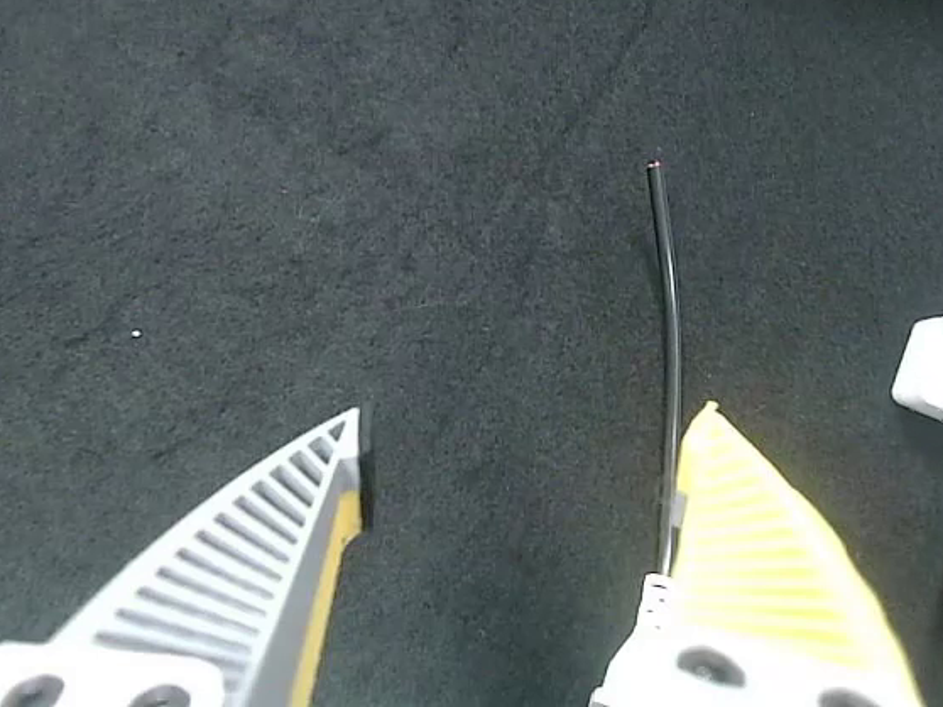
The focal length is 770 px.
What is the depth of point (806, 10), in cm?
31.0
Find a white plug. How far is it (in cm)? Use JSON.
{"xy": [932, 376], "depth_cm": 23.3}
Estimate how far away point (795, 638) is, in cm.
8.1
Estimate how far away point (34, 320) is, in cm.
21.4
